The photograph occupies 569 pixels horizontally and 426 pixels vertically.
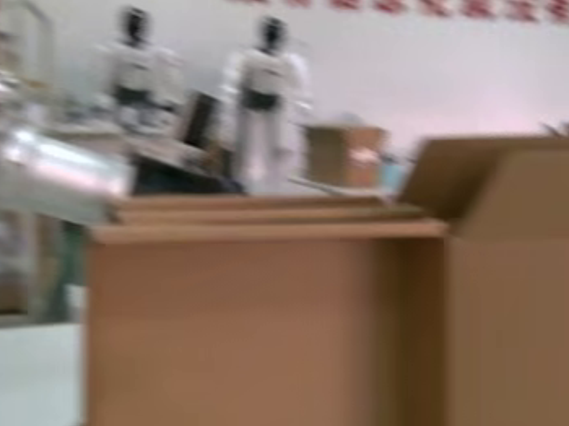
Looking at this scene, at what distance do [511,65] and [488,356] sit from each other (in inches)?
201.98

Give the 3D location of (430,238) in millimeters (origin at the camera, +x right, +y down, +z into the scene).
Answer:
(79, 14, 345)

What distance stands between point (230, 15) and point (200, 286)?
444.5cm

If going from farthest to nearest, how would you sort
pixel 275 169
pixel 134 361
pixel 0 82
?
pixel 275 169 > pixel 0 82 > pixel 134 361

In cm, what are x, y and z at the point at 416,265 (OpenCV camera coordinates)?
(7.5, 3.0, 36.0)

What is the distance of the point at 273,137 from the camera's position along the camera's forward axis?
4095 millimetres

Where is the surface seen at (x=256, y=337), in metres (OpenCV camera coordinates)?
(-0.016, 0.068, 0.351)

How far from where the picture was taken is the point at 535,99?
508.5cm

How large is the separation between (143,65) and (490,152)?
3432mm

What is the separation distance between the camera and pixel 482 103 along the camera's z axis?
5.014 metres

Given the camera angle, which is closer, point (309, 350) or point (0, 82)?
point (309, 350)

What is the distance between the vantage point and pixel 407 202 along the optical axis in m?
0.424

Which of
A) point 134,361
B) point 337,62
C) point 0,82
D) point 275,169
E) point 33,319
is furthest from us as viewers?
point 337,62

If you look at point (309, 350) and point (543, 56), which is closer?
point (309, 350)

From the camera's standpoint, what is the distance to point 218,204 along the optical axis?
37.9cm

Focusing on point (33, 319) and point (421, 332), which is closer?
point (421, 332)

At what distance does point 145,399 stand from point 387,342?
14.1 cm

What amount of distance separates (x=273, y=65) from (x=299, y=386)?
12.442 feet

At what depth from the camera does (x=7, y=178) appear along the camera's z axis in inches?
18.58

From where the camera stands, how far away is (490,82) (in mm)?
5005

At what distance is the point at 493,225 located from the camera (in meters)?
0.324

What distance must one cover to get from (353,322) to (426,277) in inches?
1.98

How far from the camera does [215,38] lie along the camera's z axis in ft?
14.865
